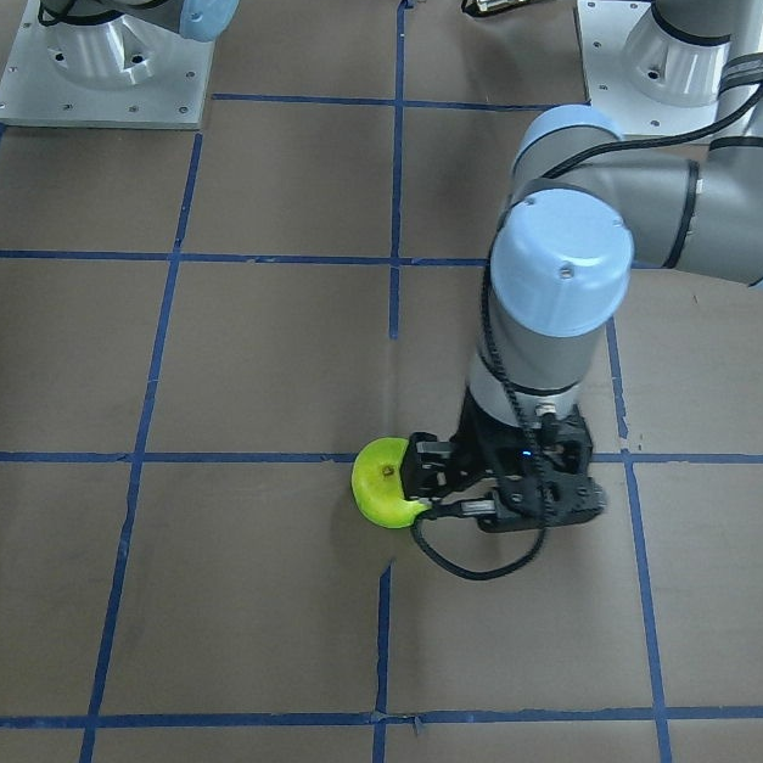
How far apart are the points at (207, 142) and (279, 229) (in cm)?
16.3
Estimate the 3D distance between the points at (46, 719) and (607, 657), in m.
0.488
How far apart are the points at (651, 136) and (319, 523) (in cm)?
63.0
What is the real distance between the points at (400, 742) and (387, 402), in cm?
32.1
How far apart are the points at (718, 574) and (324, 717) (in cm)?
38.6
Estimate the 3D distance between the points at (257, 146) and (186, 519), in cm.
46.7
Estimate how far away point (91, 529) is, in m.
0.803
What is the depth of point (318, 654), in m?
0.757
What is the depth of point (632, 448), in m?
0.868
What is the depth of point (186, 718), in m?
0.726
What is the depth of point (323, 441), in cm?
85.8
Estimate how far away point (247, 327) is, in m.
0.917
